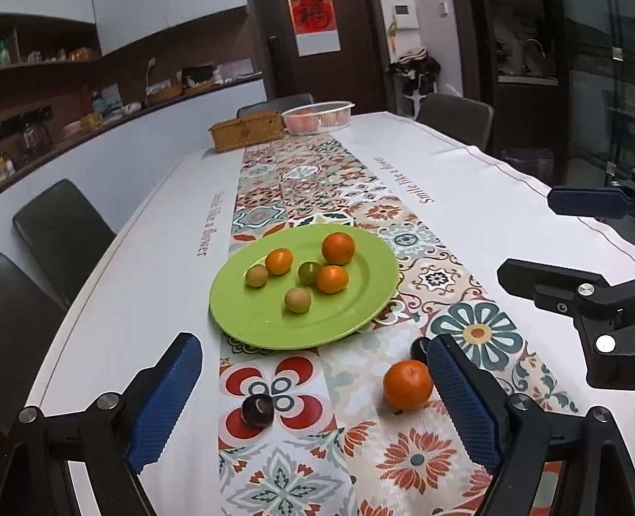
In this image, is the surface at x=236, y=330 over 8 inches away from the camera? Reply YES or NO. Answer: YES
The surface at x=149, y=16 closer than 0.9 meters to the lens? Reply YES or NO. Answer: NO
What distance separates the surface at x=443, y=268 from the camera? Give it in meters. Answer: about 0.358 meters
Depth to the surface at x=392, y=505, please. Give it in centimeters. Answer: about 16.4 centimeters
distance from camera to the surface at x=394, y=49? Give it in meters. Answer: about 1.995 meters
